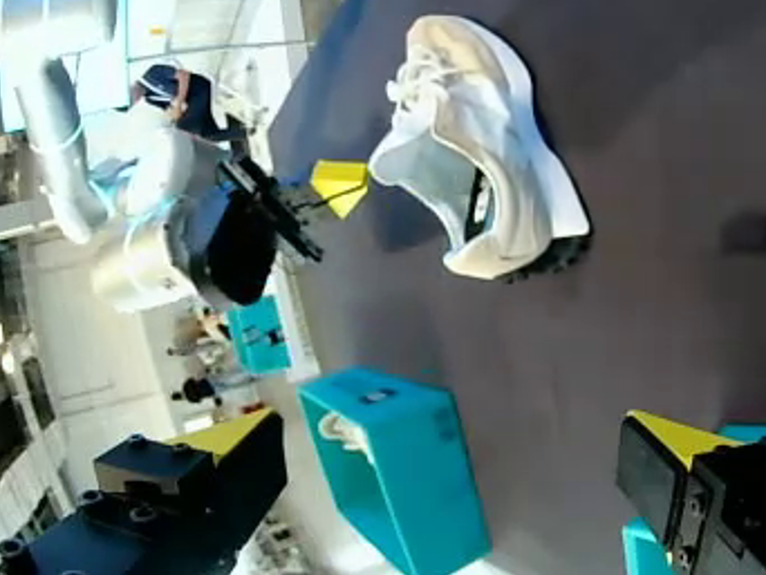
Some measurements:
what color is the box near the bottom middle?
the box is teal.
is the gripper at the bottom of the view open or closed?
it's open, with its two jaws spread apart.
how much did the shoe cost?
can't tell from the photo
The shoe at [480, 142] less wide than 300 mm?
yes
